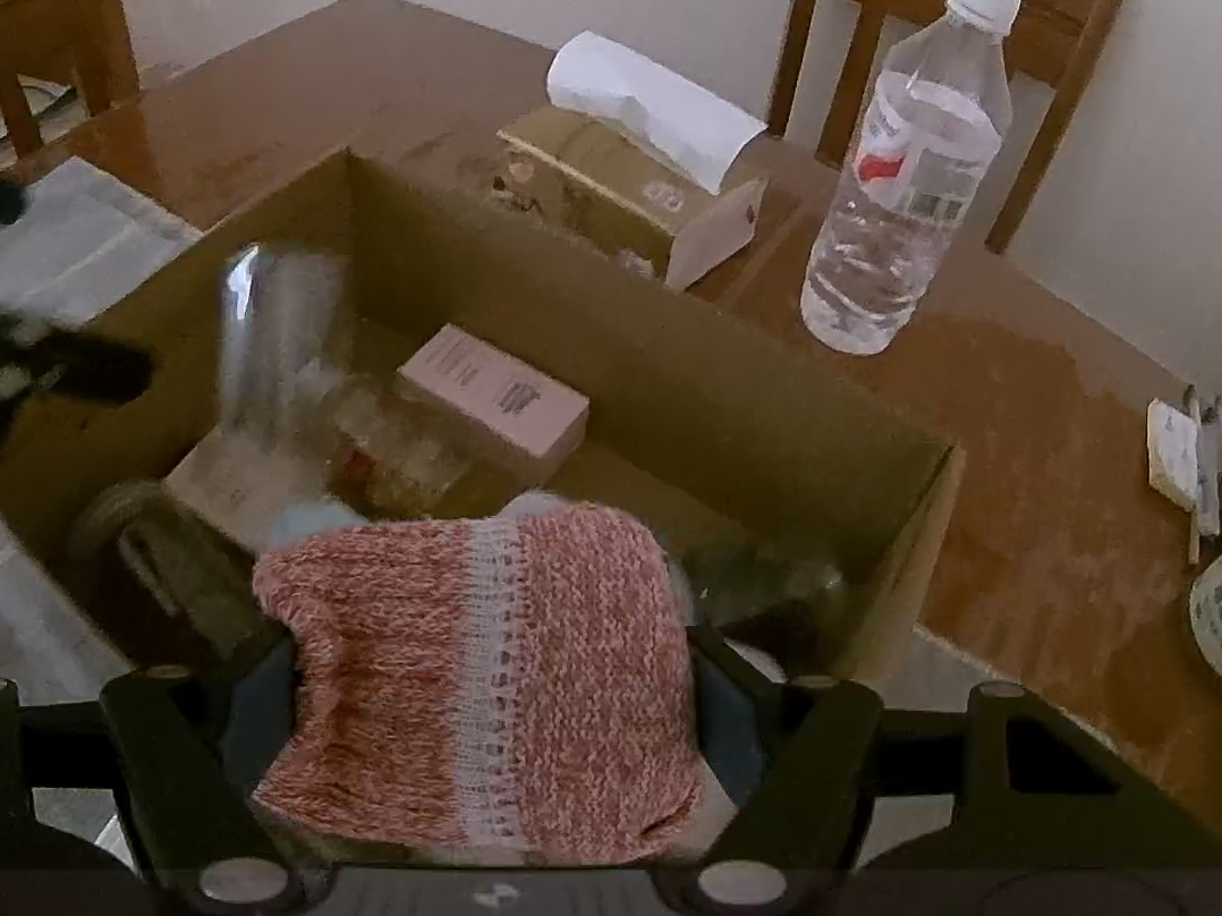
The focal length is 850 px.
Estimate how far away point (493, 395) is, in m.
0.367
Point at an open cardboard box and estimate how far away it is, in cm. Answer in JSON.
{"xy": [706, 366], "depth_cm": 31.3}
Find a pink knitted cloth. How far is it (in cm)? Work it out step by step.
Location: (490, 662)
Edges: (300, 683), (692, 683)
Apparent span = 692 - 300 = 392 px
Actual span ≈ 5.7 cm
Distance = focal length · actual span / apparent span = 850 · 5.7 / 392 = 12.4 cm
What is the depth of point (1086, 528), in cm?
37.0
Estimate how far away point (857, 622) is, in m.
0.285
